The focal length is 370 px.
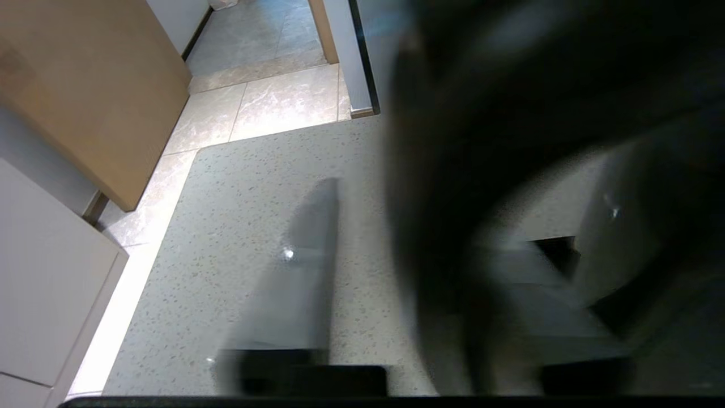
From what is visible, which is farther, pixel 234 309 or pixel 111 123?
pixel 111 123

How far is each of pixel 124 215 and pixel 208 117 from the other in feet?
2.59

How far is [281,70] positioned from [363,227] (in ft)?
8.04

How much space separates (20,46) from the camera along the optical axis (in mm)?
1421

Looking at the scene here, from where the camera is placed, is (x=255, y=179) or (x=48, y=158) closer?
(x=255, y=179)

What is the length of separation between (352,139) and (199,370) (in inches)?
9.91

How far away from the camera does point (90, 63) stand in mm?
1726

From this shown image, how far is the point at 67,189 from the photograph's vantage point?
168.0 centimetres

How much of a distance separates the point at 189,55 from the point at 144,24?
0.81 metres

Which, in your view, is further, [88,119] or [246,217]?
[88,119]

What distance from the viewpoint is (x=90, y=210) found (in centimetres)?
178.9

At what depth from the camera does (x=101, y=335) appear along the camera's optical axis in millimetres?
1391

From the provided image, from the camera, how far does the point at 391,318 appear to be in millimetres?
256

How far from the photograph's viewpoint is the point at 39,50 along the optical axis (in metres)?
1.50

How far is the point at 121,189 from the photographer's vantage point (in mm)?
1789

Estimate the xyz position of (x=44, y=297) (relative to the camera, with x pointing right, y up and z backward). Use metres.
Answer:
(-1.066, -0.294, -1.233)

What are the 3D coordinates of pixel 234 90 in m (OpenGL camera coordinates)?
(-0.839, 0.801, -2.450)

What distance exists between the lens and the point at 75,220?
1392 mm

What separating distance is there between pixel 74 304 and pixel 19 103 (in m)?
0.78

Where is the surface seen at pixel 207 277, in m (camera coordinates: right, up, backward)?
(-0.131, -0.058, -0.314)

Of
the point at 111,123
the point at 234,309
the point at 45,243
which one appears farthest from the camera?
the point at 111,123

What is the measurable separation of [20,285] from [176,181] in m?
0.84

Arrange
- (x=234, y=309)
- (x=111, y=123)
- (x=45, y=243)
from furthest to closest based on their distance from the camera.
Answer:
(x=111, y=123) → (x=45, y=243) → (x=234, y=309)
